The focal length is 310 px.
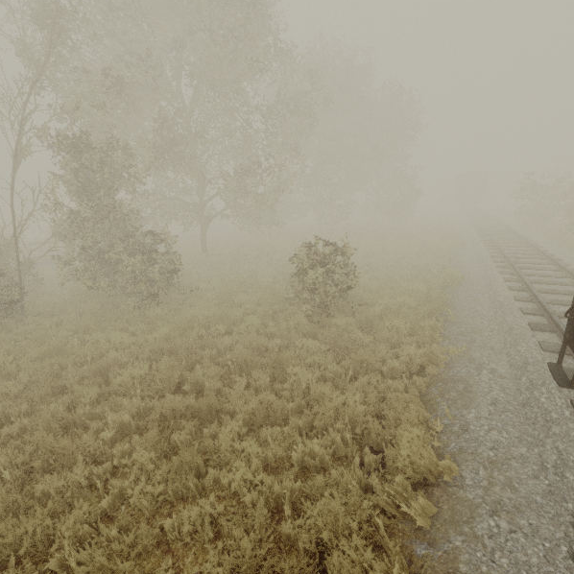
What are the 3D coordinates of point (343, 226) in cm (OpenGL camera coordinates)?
(552, 594, -3022)

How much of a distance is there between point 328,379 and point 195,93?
15233 mm

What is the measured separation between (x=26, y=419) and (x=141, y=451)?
265 cm

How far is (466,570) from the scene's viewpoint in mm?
2715

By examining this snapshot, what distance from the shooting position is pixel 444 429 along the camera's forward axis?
4488 mm

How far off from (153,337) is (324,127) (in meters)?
21.7

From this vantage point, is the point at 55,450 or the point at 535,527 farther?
the point at 55,450

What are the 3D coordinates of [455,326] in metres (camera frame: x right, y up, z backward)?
(4.23, -1.01, -7.64)

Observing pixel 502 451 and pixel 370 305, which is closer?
pixel 502 451

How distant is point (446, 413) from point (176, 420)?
4426 mm

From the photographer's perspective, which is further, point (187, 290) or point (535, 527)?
point (187, 290)

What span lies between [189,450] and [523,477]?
4224 millimetres

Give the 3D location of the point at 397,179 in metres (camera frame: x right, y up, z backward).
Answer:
(10.32, 9.92, -28.70)

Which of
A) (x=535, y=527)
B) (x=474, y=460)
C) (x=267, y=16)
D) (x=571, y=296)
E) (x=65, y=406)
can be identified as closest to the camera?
(x=535, y=527)

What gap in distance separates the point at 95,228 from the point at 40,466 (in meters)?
8.58

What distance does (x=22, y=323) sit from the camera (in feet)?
31.5

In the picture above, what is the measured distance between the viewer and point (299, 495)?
3.99 meters

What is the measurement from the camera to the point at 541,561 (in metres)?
2.73

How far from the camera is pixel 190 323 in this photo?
866 centimetres

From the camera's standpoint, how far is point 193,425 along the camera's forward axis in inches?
205

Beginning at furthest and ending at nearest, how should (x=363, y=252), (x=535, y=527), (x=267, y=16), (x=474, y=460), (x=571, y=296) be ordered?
(x=363, y=252) → (x=267, y=16) → (x=571, y=296) → (x=474, y=460) → (x=535, y=527)

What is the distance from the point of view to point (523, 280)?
9893mm

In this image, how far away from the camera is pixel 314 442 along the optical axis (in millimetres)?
4503
